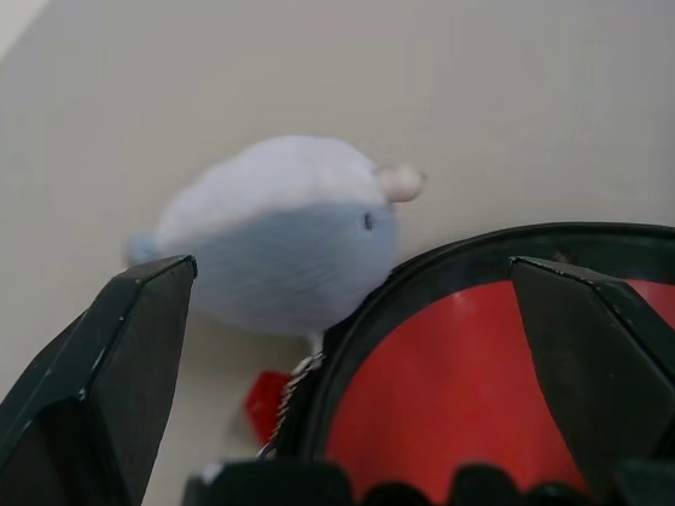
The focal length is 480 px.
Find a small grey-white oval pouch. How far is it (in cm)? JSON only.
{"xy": [284, 230], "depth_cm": 14.4}
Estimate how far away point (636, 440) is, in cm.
6.5
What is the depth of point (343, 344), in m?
0.159
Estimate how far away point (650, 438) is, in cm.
6.3
